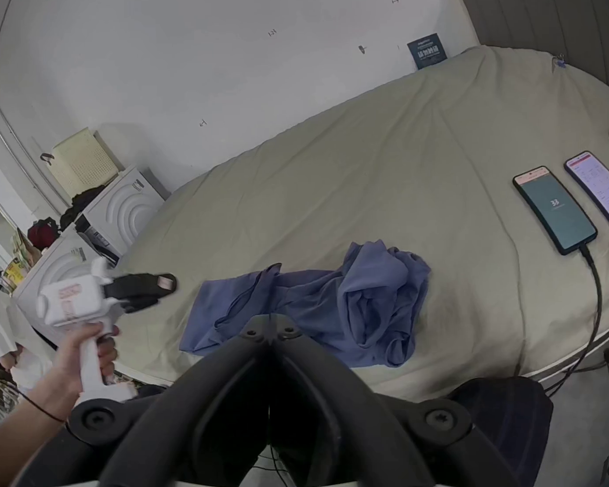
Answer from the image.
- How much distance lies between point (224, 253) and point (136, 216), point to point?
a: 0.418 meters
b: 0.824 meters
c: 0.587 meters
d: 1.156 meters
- d: 1.156 meters
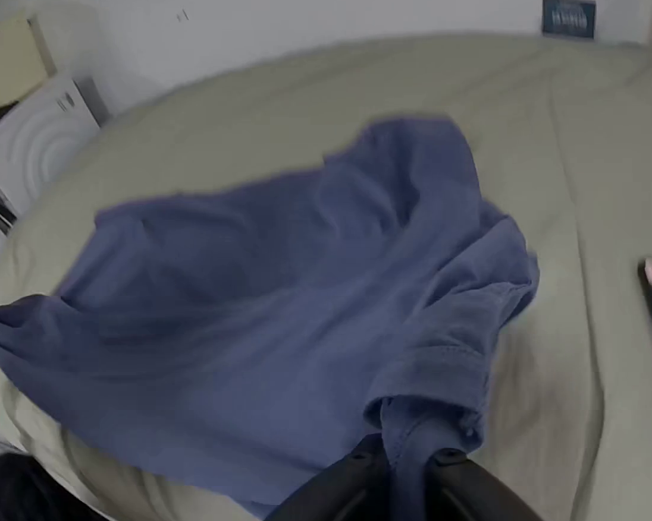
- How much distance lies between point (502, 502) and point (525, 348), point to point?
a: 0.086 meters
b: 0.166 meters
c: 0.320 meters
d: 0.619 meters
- b: 0.166 meters
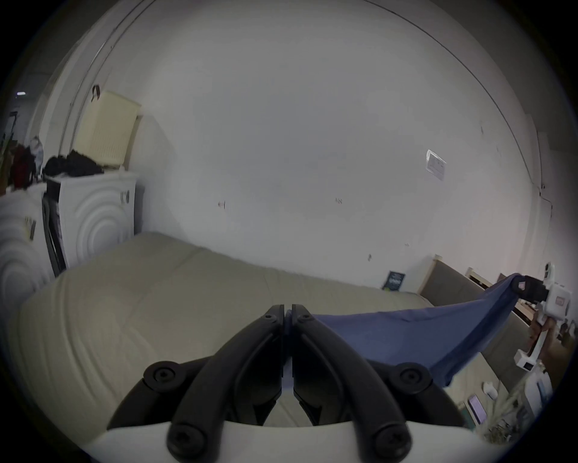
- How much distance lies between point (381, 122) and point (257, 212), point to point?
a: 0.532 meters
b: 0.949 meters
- b: 0.949 meters
